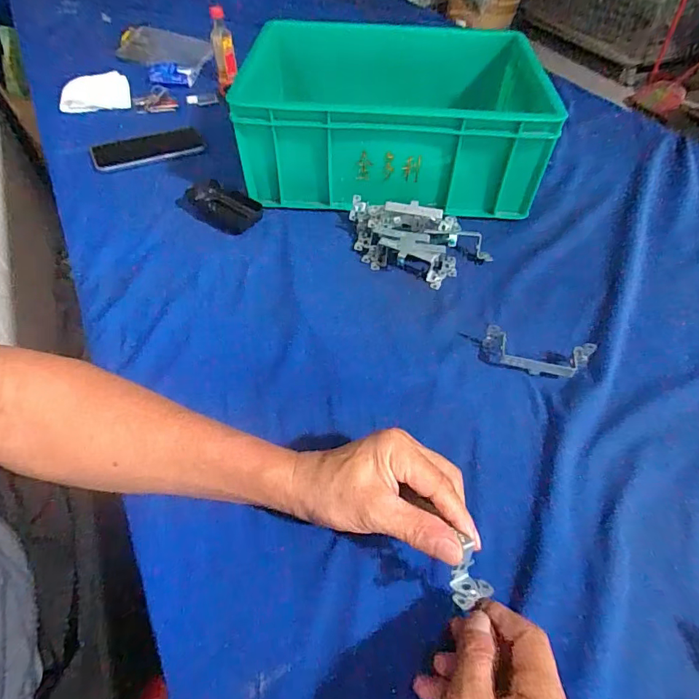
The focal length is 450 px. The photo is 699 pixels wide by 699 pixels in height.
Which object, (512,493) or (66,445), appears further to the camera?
(512,493)

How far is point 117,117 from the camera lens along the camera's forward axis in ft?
2.585

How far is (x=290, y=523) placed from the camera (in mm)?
365

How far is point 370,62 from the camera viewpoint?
724 millimetres

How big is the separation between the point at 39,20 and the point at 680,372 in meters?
1.537

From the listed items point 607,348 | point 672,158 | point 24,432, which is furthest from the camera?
point 672,158

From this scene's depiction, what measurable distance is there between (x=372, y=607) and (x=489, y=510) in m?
0.121

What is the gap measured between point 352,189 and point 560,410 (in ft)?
1.242

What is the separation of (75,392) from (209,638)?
0.643ft

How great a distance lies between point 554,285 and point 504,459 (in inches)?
9.61

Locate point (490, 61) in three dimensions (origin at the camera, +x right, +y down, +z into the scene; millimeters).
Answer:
(226, -462, 705)

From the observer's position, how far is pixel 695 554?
34.7 centimetres

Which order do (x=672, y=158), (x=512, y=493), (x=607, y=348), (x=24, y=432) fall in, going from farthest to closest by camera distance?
1. (x=672, y=158)
2. (x=607, y=348)
3. (x=512, y=493)
4. (x=24, y=432)

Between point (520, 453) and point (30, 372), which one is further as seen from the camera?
point (520, 453)

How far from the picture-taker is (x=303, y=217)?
2.041 feet

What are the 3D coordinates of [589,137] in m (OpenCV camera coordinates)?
(0.413, -0.363, 0.756)

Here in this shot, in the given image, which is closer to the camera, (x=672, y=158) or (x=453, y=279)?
(x=453, y=279)

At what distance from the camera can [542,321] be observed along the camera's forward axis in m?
0.503

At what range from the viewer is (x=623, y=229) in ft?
1.988

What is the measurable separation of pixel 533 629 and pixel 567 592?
7.5cm

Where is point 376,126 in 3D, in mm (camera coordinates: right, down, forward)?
(33, -267, 533)

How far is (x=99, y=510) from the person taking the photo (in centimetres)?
44.4

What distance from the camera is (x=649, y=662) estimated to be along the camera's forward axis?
0.303m
